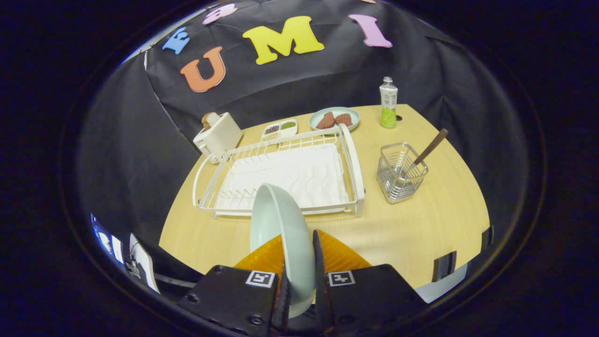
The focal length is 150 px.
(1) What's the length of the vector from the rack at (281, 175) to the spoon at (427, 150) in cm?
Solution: About 36.7 cm
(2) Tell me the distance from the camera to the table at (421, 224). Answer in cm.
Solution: About 22.2 cm
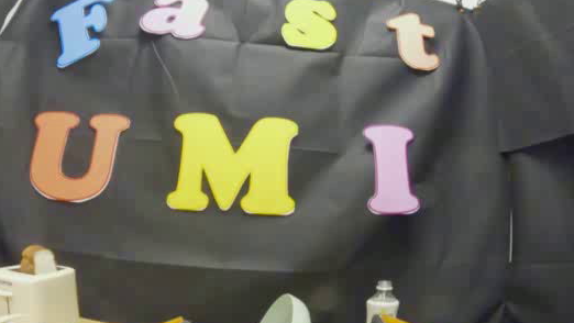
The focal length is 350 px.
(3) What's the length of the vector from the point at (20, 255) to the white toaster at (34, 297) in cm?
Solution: About 46.5 cm
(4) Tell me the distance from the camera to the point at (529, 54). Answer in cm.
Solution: About 93.9 cm
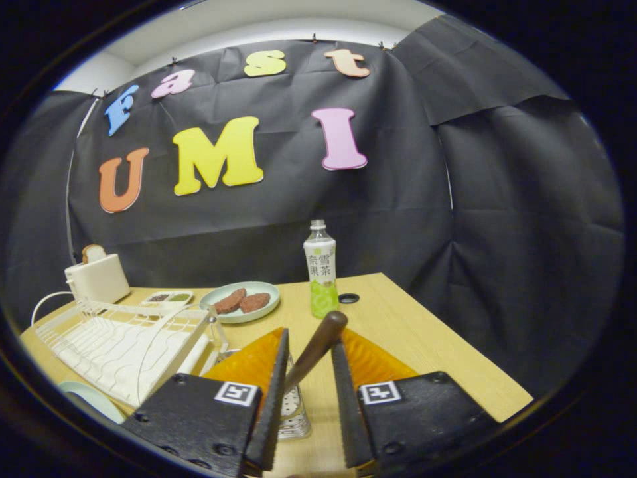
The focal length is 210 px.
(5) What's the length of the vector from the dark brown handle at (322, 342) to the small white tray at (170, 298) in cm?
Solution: About 59.4 cm
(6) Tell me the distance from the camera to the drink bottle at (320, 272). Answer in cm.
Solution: About 38.4 cm
